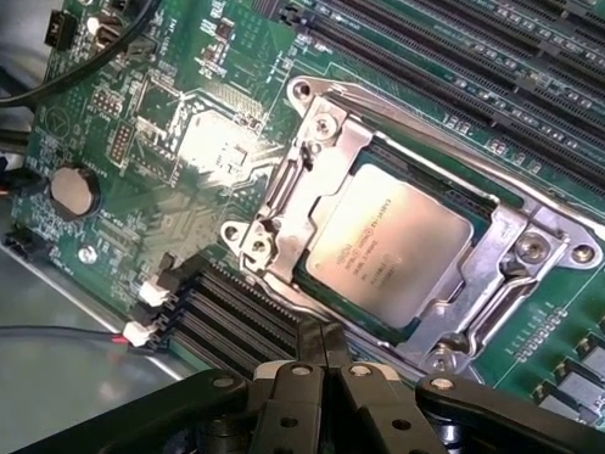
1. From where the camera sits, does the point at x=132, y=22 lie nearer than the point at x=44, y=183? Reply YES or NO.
YES
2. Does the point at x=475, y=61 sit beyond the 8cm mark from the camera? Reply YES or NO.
YES
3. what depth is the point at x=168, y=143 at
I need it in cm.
Around 17.0cm
